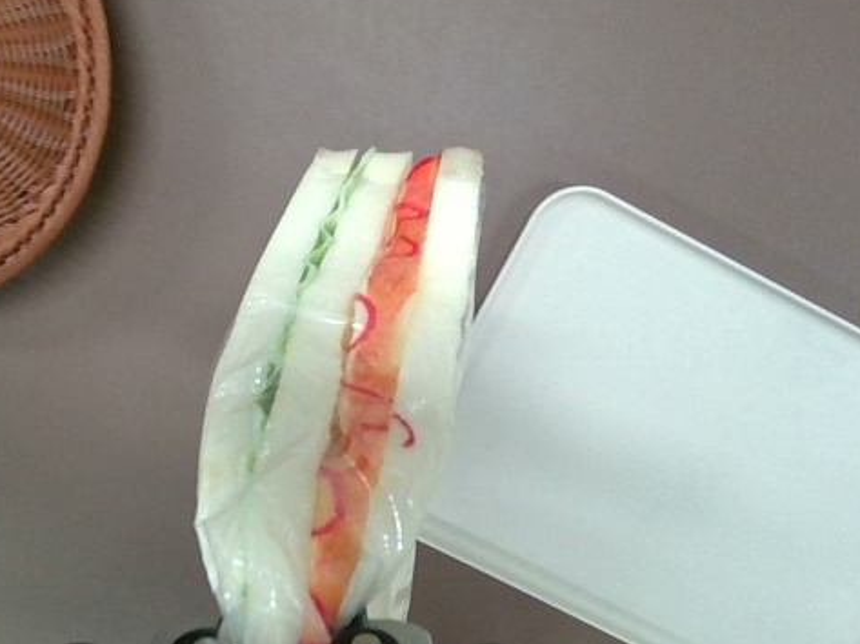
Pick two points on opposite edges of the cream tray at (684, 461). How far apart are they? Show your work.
True size ≈ 26.9 cm
Edge pixels: (617, 637), (789, 292)
Apparent size = sqrt((789 - 617)^2 + (637 - 292)^2) = 385 px
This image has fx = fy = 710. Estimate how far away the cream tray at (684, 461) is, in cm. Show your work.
Depth = focal length * true size / apparent size = 710 * 26.9 / 385 = 49.6 cm
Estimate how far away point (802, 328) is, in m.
0.456
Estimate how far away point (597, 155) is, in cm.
44.3
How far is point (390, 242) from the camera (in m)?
0.167
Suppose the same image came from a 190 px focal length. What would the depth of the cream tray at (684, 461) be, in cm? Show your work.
Depth = focal length * true size / apparent size = 190 * 26.9 / 385 = 13.3 cm
